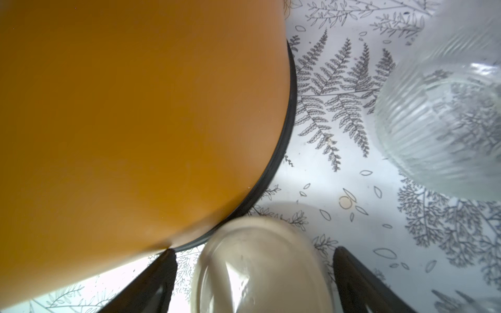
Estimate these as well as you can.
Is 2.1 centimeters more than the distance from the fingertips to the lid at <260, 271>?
Yes

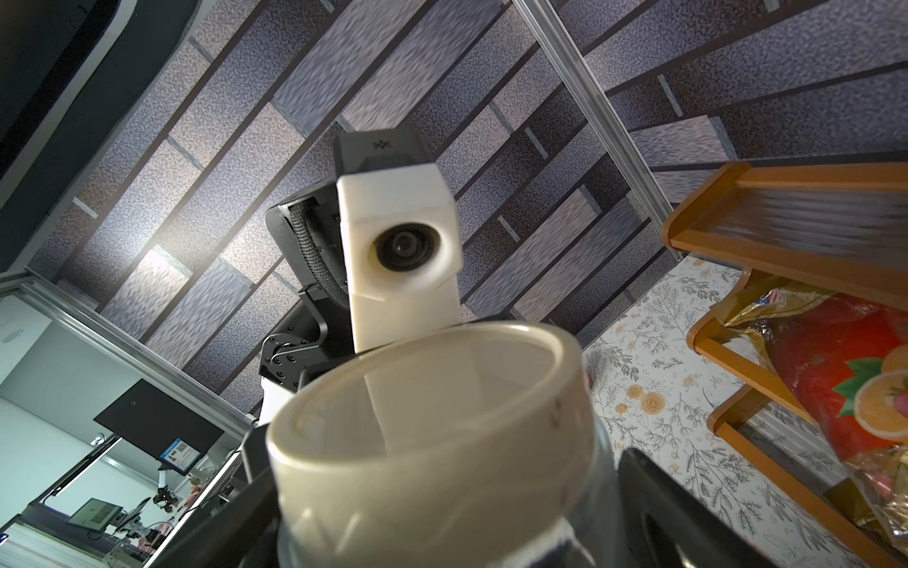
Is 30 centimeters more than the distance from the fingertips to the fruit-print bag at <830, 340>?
No

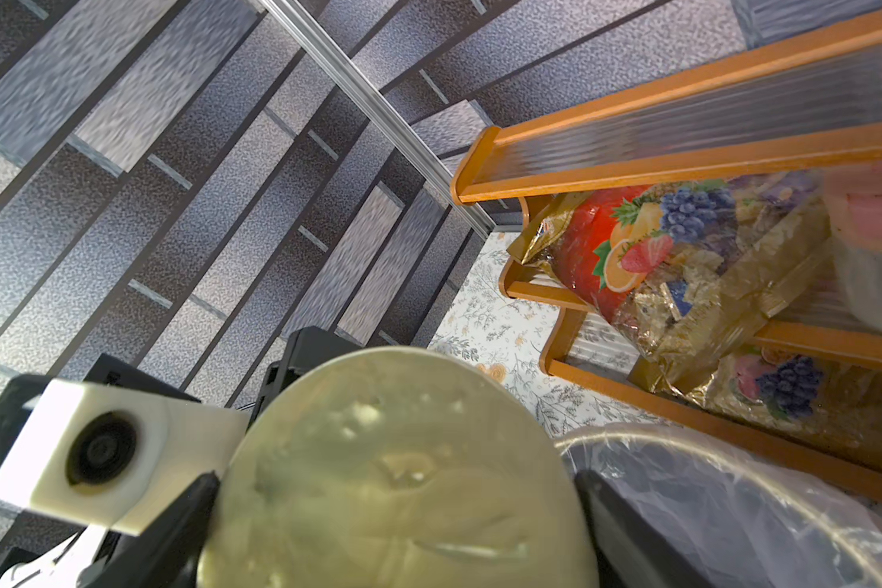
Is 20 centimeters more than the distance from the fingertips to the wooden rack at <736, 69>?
No

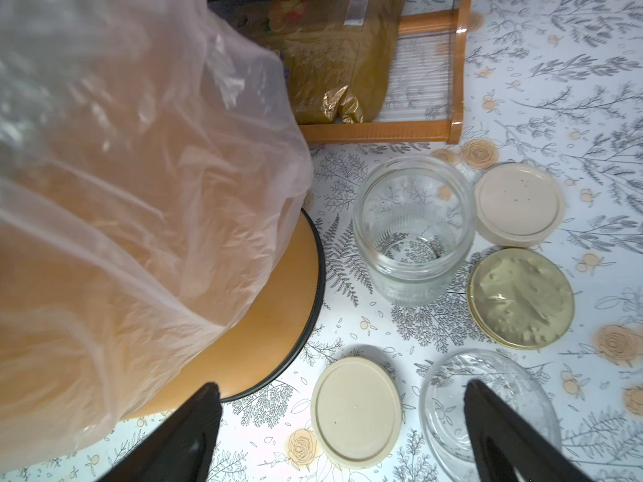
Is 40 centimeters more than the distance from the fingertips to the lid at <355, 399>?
Yes

